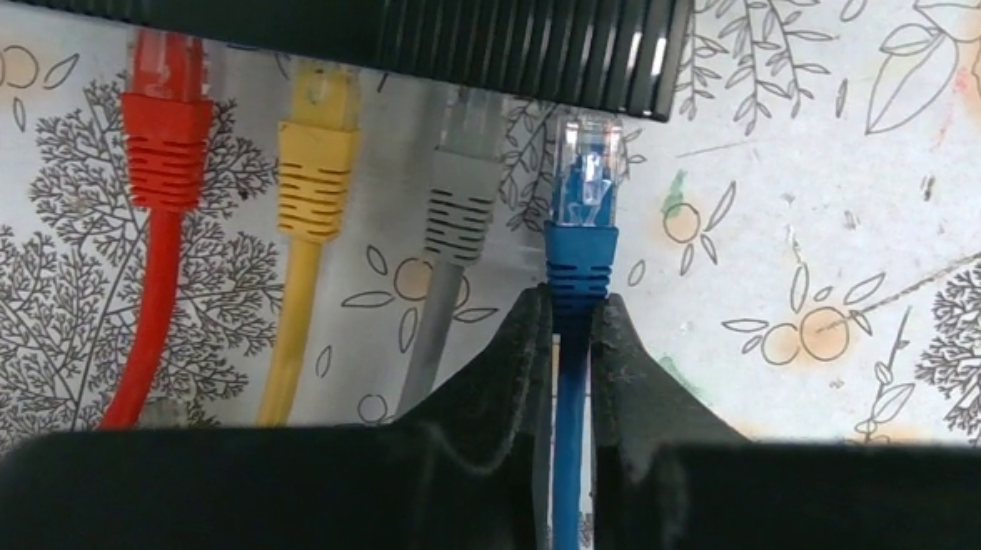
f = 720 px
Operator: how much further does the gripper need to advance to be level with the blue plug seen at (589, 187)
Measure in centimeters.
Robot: roughly 1 cm
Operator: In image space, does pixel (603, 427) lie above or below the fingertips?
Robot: below
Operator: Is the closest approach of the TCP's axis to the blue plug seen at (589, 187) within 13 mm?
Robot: nope
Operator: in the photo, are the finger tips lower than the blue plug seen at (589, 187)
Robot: yep
